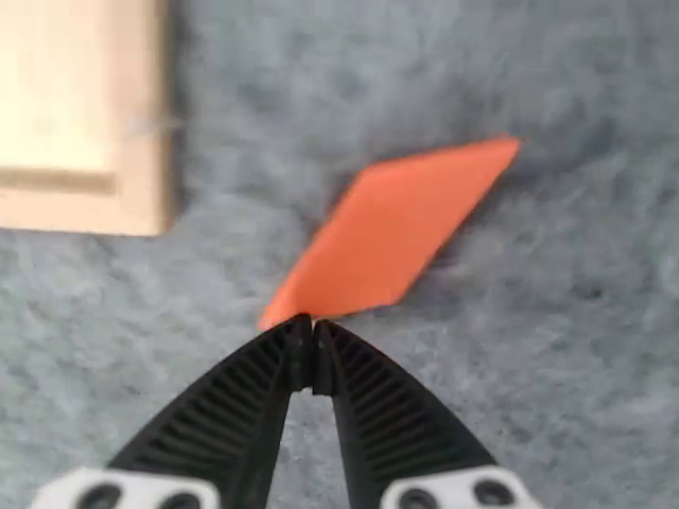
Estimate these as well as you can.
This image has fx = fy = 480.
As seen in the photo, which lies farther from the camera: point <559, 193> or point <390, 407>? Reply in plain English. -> That would be point <559, 193>.
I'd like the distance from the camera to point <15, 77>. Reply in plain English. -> About 10.8cm from the camera.
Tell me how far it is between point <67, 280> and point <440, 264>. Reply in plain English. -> Approximately 9.8cm.
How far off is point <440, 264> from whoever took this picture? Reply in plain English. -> It's roughly 12.4cm from the lens.
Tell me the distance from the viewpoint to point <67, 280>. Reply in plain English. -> About 12.7cm from the camera.
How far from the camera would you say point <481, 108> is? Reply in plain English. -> 11.1cm, roughly.
